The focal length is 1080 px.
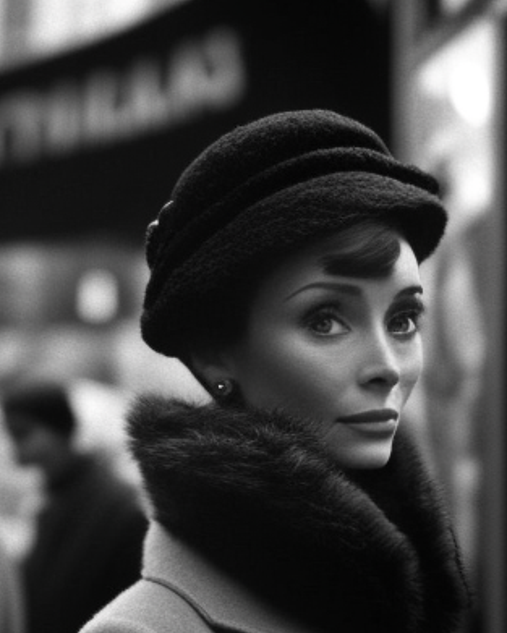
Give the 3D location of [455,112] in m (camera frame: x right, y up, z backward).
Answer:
(0.79, 0.80, -4.28)

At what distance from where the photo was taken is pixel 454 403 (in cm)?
420

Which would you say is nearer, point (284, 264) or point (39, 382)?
point (284, 264)

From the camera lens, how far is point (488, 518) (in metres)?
3.79

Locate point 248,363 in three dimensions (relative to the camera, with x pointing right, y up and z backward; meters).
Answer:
(-0.01, -0.05, -1.26)

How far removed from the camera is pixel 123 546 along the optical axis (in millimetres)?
3261

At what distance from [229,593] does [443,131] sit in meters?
3.44

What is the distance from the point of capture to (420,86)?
14.6 ft

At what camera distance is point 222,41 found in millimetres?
4880

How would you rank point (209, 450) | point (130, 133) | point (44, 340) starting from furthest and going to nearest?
point (44, 340) → point (130, 133) → point (209, 450)

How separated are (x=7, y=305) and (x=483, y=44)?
27.5 ft

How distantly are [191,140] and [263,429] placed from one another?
11.5 feet

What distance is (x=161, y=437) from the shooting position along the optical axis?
1270 millimetres

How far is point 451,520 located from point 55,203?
4.26 metres

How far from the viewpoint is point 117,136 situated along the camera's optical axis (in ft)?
16.7

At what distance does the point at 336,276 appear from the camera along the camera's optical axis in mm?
1215

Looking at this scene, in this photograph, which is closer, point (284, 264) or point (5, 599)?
point (284, 264)

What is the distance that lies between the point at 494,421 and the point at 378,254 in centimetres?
268

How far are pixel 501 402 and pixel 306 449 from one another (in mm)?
2669

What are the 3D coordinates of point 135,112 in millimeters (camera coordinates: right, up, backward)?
(-545, 940, -5003)

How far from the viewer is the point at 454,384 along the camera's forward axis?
4175 mm

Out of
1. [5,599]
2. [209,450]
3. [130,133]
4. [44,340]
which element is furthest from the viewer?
[44,340]

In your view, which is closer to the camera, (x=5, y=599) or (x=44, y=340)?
(x=5, y=599)
